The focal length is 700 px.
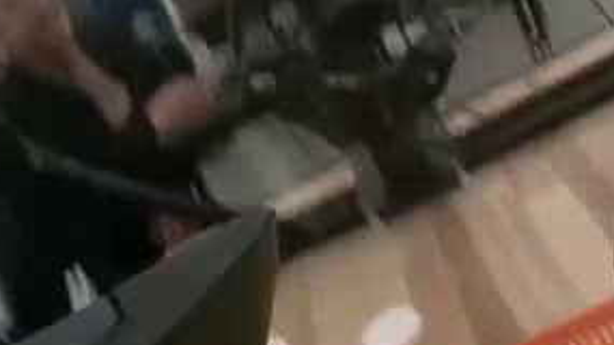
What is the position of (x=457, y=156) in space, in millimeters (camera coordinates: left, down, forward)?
(-166, -18, 758)

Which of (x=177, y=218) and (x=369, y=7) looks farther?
(x=177, y=218)

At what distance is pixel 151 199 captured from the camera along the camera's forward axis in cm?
76.6

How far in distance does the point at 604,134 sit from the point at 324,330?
1.106 feet

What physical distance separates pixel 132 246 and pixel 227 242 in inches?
31.55

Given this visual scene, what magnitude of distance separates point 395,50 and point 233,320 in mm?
512

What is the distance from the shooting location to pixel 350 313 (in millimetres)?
658

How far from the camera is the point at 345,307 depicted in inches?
26.50

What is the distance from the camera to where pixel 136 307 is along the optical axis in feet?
0.245

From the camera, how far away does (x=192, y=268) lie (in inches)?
3.34

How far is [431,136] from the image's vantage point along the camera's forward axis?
28.80 inches

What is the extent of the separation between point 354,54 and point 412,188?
231mm

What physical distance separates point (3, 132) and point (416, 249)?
0.433 metres

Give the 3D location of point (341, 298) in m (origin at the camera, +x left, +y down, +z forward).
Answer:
(-0.035, 0.121, 0.689)

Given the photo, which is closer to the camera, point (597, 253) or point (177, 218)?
point (597, 253)

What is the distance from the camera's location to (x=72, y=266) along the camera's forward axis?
79.6cm

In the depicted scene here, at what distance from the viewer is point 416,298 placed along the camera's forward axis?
62.1cm

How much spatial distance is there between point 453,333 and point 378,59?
0.230 metres

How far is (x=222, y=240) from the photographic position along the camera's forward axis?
0.095 meters

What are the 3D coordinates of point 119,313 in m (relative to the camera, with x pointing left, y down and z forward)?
(0.019, 0.014, 0.074)
